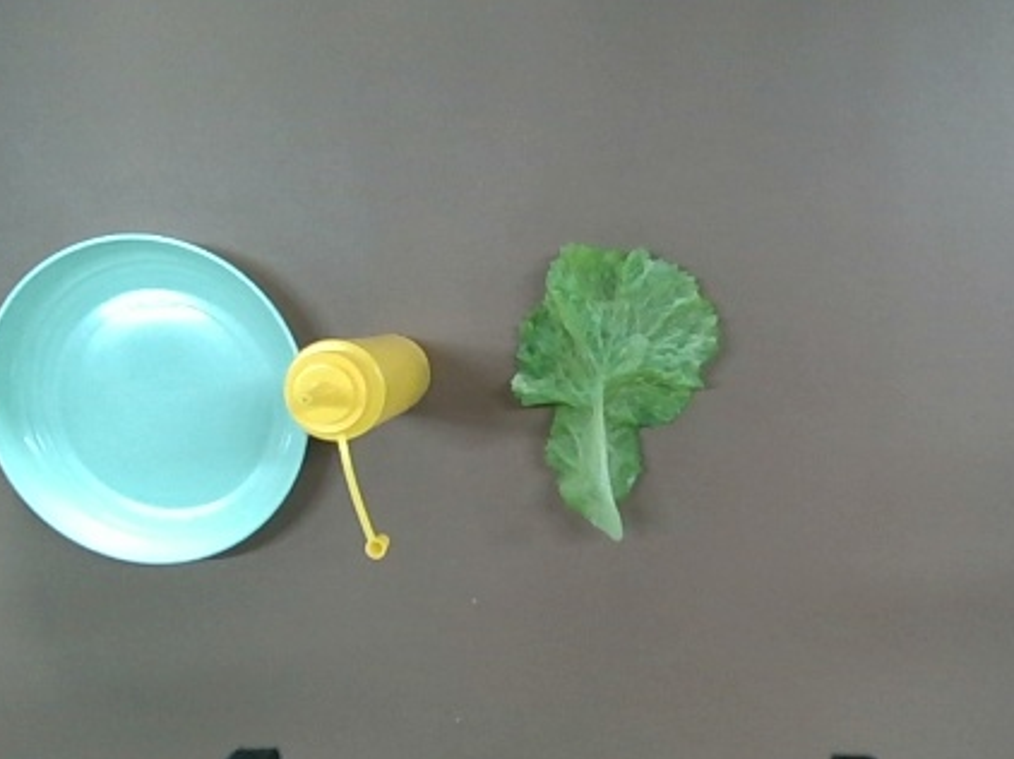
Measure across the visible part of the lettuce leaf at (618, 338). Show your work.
Physical span ≈ 14.2 cm
Opposite edges: (550, 467), (661, 259)
Apparent span = √((661 − 550)² + (467 − 259)²) = 236 px
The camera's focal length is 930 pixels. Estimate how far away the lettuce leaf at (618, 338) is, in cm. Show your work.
Depth = focal length × physical span ÷ apparent span = 930 × 14.2 ÷ 236 = 56.0 cm
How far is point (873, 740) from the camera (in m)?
0.61
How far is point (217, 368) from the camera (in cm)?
56.9
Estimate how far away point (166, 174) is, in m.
0.56
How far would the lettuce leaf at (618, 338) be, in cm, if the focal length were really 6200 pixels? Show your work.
Depth = focal length × physical span ÷ apparent span = 6200 × 14.2 ÷ 236 = 373.1 cm
